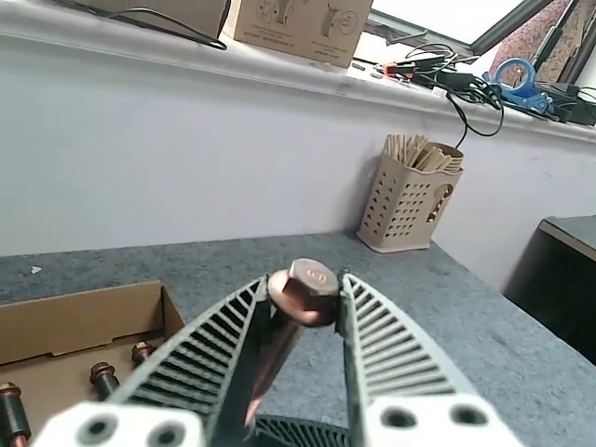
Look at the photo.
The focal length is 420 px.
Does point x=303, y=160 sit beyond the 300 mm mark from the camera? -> Yep.
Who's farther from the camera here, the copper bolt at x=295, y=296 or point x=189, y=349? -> It's the copper bolt at x=295, y=296.
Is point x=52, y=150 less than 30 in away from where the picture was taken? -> Yep.
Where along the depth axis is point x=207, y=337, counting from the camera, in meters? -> Maybe 0.099 m.
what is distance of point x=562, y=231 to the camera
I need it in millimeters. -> I'd estimate 1078 mm.
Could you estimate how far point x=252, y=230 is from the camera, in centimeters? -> The camera is 63.5 cm from point x=252, y=230.
